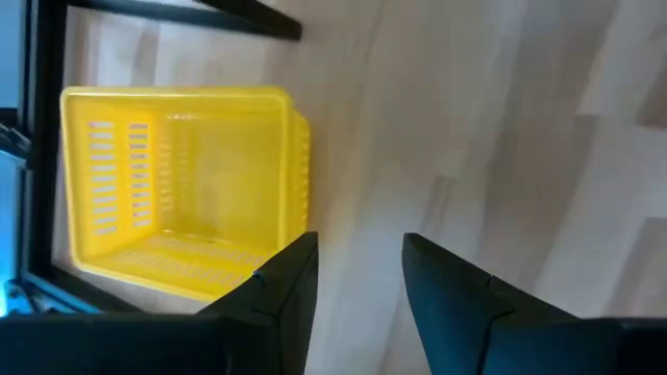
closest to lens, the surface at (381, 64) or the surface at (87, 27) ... The surface at (381, 64)
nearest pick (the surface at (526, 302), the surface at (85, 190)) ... The surface at (526, 302)
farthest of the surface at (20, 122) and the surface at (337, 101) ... The surface at (20, 122)
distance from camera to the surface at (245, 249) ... 0.238 m
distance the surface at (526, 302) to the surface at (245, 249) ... 0.203 m
